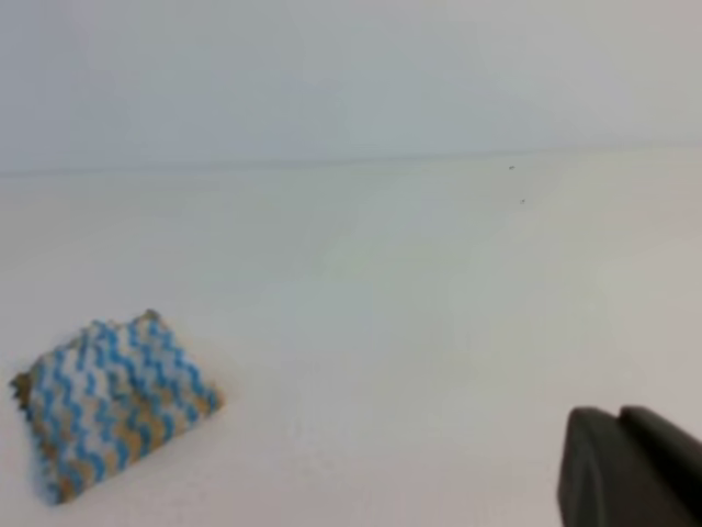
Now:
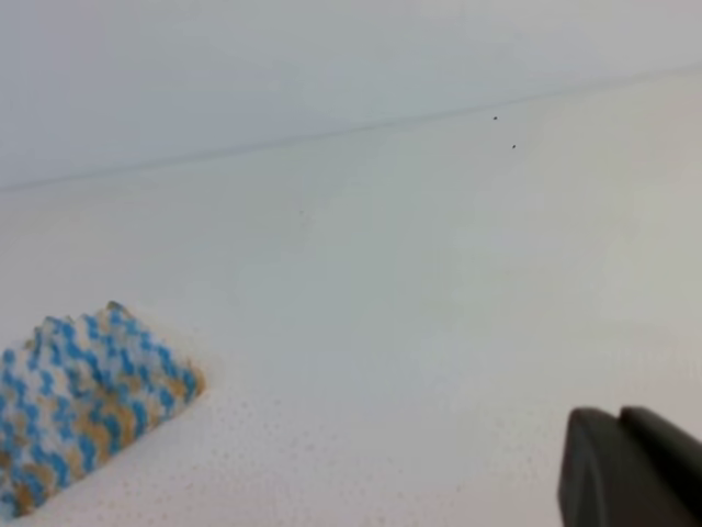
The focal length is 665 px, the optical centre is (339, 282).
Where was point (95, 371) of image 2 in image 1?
[132, 377]
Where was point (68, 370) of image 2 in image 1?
[109, 373]
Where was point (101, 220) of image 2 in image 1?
[142, 221]
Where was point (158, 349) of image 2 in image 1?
[189, 368]
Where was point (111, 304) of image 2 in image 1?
[149, 313]
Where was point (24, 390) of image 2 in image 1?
[71, 388]
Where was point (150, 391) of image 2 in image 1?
[179, 406]
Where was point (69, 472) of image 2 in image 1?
[106, 471]
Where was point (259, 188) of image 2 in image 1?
[287, 208]
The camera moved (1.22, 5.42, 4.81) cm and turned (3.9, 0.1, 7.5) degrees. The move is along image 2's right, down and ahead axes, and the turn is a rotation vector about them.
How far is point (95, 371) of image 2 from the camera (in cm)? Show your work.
Match in image 1: (132, 377)
Lens distortion: small
Without the rotation = (132, 377) rotated by (-3.9, -0.1, -7.5) degrees = (145, 450)
Parallax in y = 450 - 371 = 79 px
Pixels from centre = 450 - 282 = 168 px
Depth = (focal length × move down - pixels from centre × move ahead) / parallax = (665 × 5.42 - 168 × 4.81) / 79 = (3604.3 - 808.08) / 79 = 2796.22 / 79 = 35.4 cm
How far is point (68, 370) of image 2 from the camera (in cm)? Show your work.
Match in image 1: (109, 373)
Lens distortion: small
Without the rotation = (109, 373) rotated by (-3.9, -0.1, -7.5) degrees = (122, 449)
Parallax in y = 449 - 370 = 79 px
Pixels from centre = 449 - 282 = 167 px
Depth = (focal length × move down - pixels from centre × move ahead) / parallax = (665 × 5.42 - 167 × 4.81) / 79 = (3604.3 - 803.27) / 79 = 2801.03 / 79 = 35.5 cm
